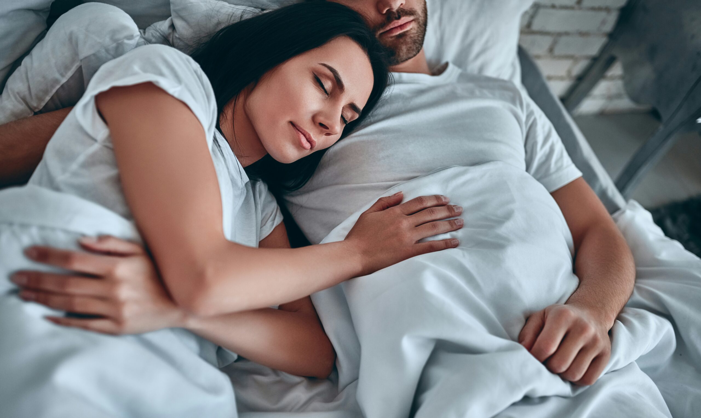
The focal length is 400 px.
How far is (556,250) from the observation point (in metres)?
0.83

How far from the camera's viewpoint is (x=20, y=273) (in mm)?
524

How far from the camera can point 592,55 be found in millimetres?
1906

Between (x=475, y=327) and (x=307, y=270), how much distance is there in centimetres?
29

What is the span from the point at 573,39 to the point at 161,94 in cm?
189

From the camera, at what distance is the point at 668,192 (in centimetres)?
189

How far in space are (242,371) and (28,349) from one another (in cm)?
38

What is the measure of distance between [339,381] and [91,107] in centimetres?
64

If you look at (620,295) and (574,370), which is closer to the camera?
(574,370)

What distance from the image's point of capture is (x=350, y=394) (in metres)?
0.74

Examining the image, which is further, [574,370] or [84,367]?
[574,370]

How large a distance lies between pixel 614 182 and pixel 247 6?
160 centimetres

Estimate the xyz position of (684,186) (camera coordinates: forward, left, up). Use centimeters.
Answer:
(192, -162, 11)

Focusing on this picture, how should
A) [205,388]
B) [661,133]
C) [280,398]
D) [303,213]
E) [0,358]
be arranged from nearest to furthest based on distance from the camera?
[0,358], [205,388], [280,398], [303,213], [661,133]

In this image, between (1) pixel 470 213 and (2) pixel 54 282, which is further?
(1) pixel 470 213

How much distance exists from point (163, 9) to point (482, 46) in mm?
1010

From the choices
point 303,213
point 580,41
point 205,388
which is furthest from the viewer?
point 580,41

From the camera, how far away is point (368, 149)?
97 centimetres

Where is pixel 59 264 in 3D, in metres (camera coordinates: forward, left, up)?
(0.52, 0.38, -0.07)

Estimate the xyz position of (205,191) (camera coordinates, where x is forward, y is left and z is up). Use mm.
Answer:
(581, 212, 26)

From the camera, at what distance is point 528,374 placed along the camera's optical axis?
602 millimetres

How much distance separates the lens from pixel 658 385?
79 cm

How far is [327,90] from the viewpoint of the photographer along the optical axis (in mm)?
800
